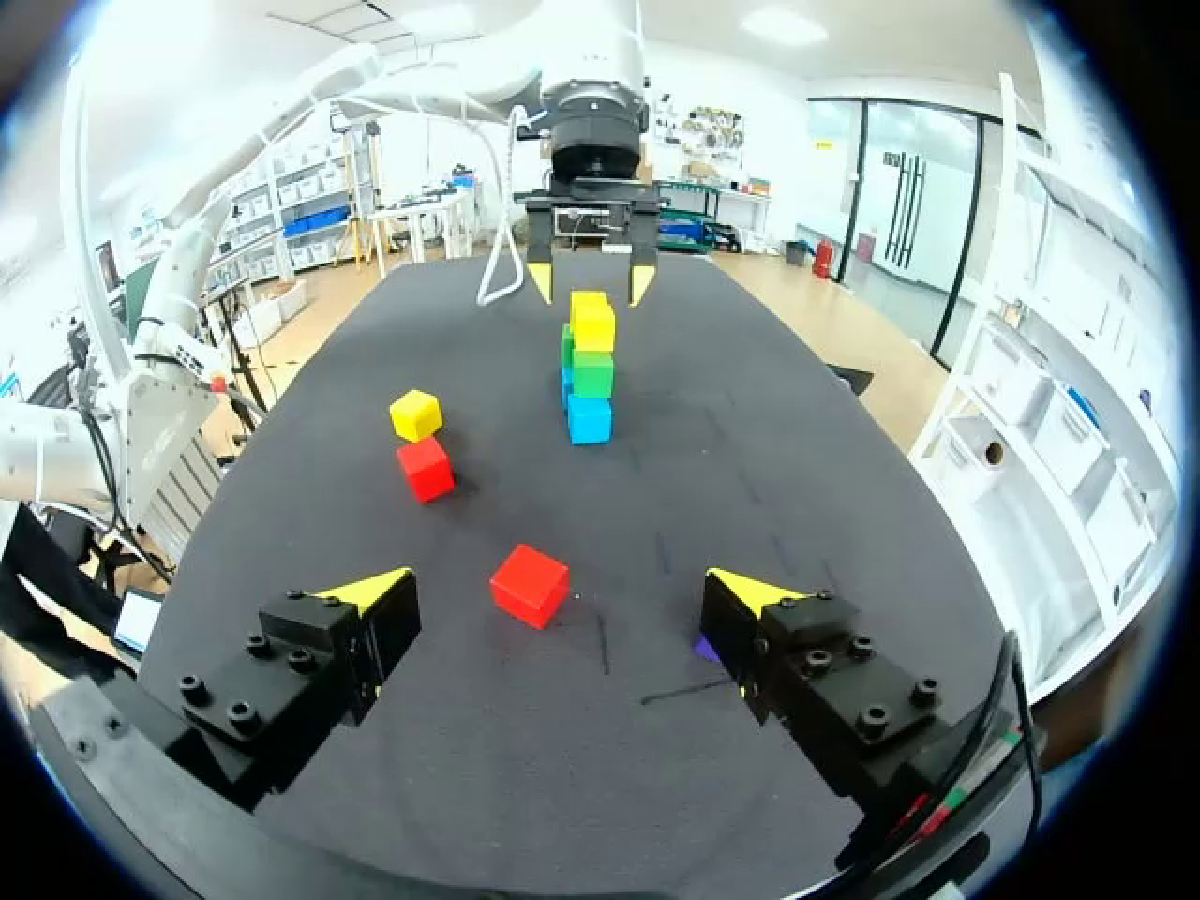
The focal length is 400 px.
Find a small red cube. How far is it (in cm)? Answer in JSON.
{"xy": [422, 460], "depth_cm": 25.4}
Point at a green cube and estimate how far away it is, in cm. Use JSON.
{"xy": [593, 366], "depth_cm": 29.4}
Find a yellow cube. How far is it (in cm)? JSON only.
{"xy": [419, 411], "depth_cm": 29.8}
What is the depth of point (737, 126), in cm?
321.7
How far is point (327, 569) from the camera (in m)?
0.22
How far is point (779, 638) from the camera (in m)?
0.06
